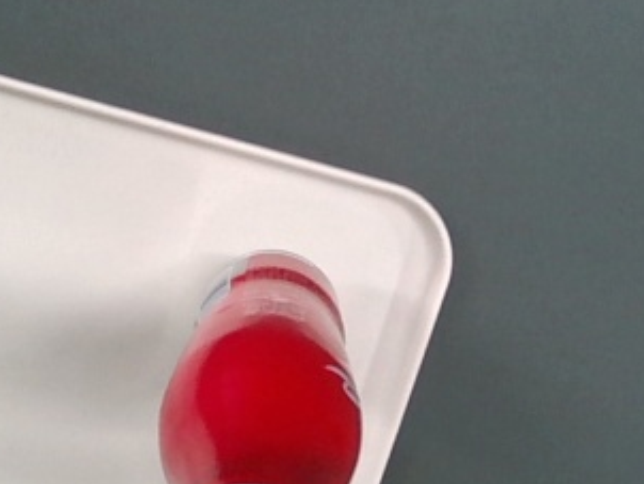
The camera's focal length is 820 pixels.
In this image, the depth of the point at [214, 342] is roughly 194 mm.
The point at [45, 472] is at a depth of 359 mm.
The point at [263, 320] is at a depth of 200 mm.
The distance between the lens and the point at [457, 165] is 350 mm.
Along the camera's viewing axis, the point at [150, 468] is 363 mm out.
